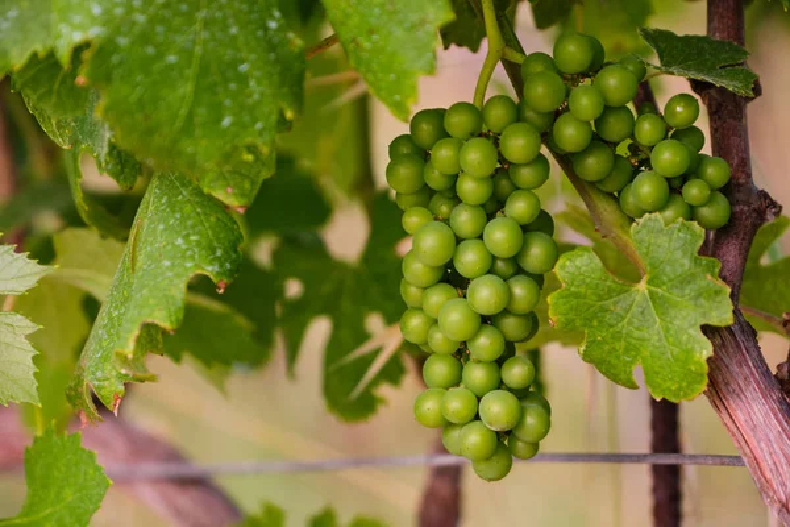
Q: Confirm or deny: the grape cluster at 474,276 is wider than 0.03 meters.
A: Yep.
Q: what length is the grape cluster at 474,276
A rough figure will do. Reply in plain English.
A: 0.13 meters.
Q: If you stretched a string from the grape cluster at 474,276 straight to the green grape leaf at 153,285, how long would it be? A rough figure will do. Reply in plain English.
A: Estimated: 0.11 meters.
